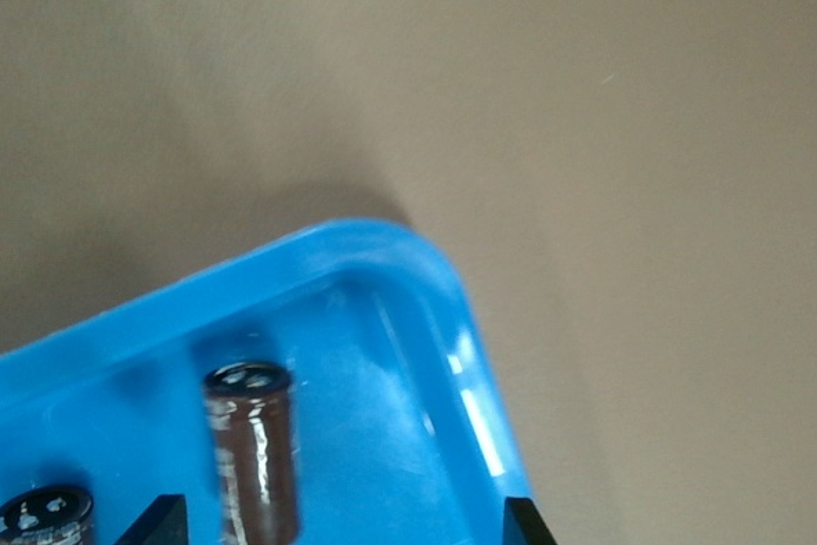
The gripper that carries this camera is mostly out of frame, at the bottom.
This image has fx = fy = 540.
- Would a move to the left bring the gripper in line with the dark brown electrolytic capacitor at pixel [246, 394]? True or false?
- true
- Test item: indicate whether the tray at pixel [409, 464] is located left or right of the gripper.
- right
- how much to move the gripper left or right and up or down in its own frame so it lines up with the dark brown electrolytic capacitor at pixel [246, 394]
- 0.031m to the left, then 0.040m up
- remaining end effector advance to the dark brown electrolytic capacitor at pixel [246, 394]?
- 0.007m
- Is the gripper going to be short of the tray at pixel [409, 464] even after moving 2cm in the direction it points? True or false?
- true
